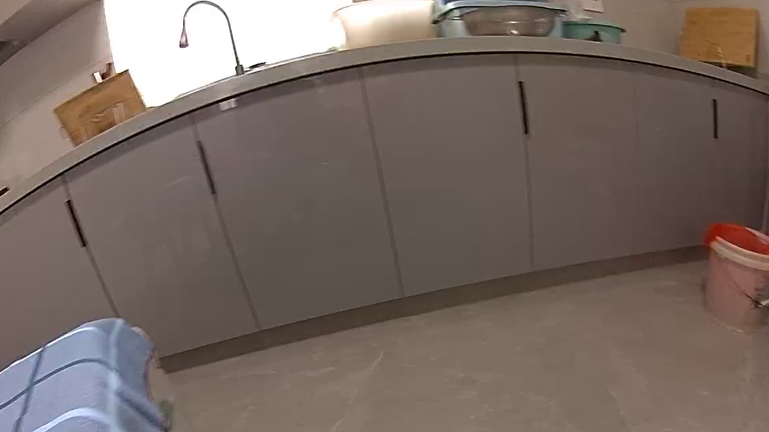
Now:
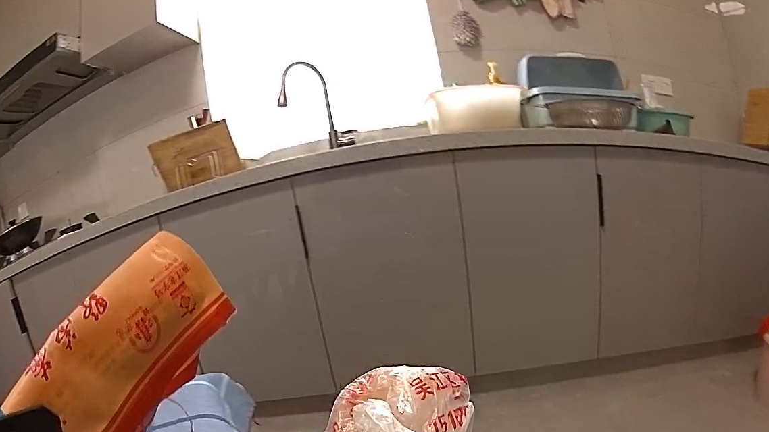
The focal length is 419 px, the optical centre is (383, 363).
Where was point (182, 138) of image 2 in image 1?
[87, 96]
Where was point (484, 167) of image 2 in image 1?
[394, 80]
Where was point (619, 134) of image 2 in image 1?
[541, 41]
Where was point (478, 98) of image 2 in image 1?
[386, 12]
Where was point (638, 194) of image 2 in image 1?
[565, 101]
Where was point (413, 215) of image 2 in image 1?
[321, 136]
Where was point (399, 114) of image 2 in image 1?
[308, 44]
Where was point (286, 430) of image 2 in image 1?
[214, 378]
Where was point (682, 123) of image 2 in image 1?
[613, 34]
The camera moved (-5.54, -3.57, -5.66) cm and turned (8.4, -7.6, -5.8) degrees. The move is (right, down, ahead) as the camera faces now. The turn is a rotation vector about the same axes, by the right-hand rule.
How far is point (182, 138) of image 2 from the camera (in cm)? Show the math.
Match in image 1: (87, 96)
Lens distortion: too large to triangulate
Depth: about 129.5 cm
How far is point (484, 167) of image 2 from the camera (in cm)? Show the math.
Match in image 1: (394, 80)
Lens distortion: too large to triangulate
Depth: about 96.7 cm
